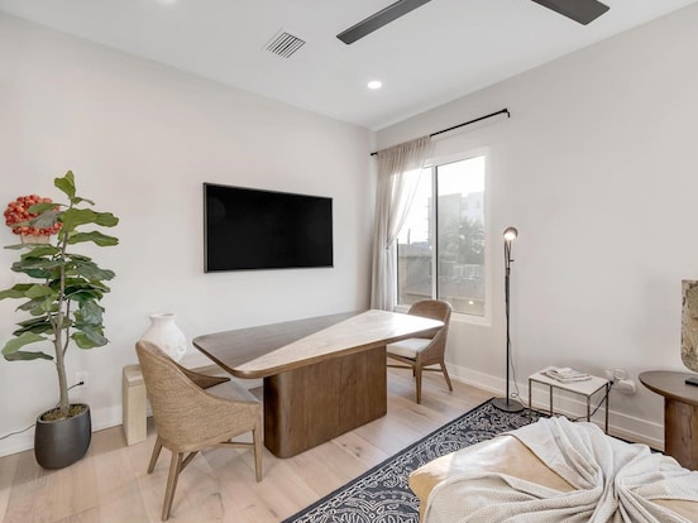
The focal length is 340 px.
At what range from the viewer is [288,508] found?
5.97ft

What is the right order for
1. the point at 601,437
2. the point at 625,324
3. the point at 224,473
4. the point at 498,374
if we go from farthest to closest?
the point at 498,374
the point at 625,324
the point at 224,473
the point at 601,437

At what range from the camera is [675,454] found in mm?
1942

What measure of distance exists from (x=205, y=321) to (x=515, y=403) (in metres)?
2.84

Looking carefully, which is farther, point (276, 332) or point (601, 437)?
point (276, 332)

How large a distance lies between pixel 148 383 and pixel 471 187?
3.23 m

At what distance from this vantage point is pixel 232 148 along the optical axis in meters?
3.26

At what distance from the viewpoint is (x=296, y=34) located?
250 cm

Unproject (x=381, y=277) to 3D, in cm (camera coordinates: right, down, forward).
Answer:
(40, 19, 423)

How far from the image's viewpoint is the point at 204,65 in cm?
291

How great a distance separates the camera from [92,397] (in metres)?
2.60

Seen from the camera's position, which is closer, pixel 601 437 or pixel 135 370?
pixel 601 437

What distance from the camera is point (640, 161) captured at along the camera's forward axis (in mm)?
2452

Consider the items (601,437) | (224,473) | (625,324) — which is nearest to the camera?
(601,437)

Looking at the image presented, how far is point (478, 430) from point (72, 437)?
274cm

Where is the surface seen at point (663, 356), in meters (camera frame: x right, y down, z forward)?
(2.14, 0.65, 2.34)

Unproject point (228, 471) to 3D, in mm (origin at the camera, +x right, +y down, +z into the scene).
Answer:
(-745, 1298, 2119)

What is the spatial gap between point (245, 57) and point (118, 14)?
87 centimetres

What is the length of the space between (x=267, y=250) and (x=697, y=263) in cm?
334

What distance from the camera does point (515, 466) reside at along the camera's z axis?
126 cm

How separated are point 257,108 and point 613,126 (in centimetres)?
307

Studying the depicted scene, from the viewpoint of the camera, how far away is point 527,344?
3.06m

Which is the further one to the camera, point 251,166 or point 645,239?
point 251,166
